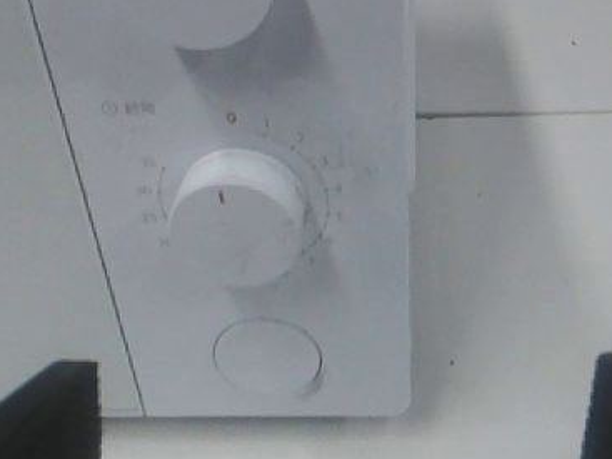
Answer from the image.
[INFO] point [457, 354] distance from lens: 0.33 m.
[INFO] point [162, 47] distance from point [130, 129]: 0.03 m.
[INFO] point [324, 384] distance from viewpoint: 0.28 m.
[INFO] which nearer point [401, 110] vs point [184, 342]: Point [401, 110].
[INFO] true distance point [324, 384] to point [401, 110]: 0.10 m.
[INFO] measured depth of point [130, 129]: 0.23 m.
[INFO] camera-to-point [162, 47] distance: 0.21 m.
